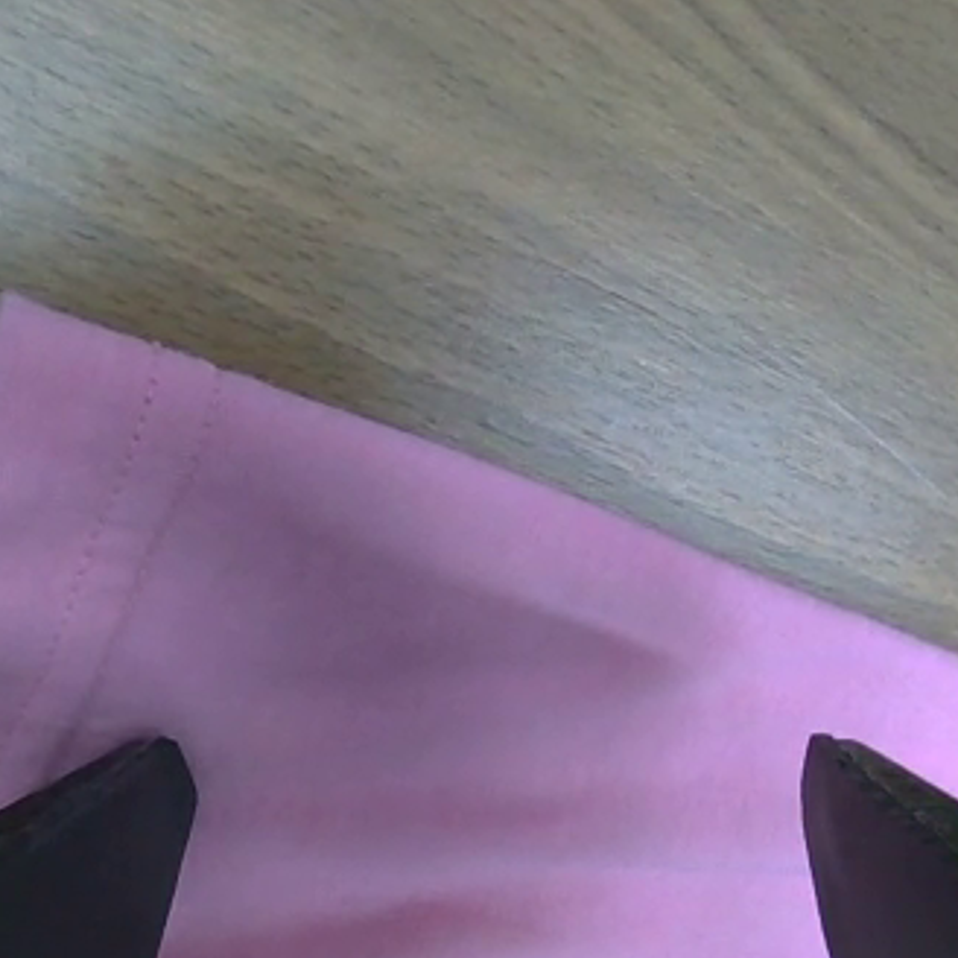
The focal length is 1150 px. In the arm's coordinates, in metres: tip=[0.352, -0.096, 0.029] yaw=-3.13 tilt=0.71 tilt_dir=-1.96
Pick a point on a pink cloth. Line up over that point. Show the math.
Pink cloth: pixel (474, 737)
Going straight down, the gripper lands at: (462, 729)
Gap right in the image ≈ 0.002 m
Gap up in the image ≈ -0.002 m
Image right, in the arm's axes = (cos(yaw), sin(yaw)) = (cos(-3.13), sin(-3.13)) = (-1.000, -0.012)
Image up, in the arm's axes = (-sin(yaw), cos(yaw)) = (0.012, -1.000)
Move = gap right × image right + gap up × image up = 0.002 × (-1.000, -0.012) + (-0.002) × (0.012, -1.000) = (-0.002, 0.002) m
Goal = tip + move = (0.352, -0.096) + (-0.002, 0.002) = (0.350, -0.094) m
Length of the move = √((-0.002)² + 0.002²) = 0.003 m
Lined up to begin with (within 0.02 m)? 0.003 < 0.02, so yes
